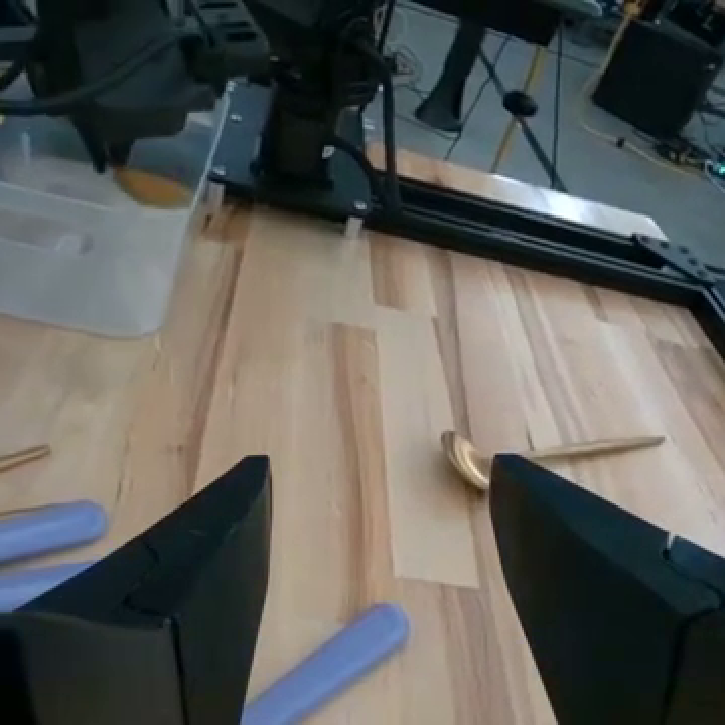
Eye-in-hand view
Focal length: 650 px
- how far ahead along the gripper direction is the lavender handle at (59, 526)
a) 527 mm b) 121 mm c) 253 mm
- b)
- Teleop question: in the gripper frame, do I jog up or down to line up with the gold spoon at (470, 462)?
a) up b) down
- b)
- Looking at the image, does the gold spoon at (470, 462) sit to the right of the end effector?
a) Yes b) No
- a)
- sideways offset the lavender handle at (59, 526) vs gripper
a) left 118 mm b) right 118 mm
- a)
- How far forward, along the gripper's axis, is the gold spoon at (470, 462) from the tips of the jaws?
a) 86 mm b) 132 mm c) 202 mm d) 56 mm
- c)
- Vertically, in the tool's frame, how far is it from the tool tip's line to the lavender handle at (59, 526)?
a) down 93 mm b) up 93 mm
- a)
